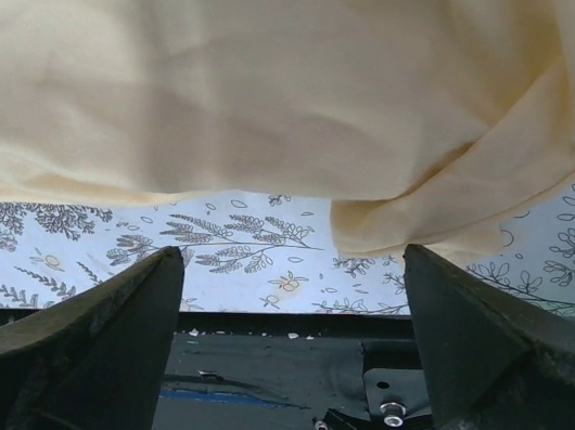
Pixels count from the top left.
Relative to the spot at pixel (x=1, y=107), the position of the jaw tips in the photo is lower.
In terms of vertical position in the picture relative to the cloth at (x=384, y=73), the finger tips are further down.
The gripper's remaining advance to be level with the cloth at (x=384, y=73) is 1.6 inches.
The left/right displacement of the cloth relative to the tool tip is 1.1 inches to the right.
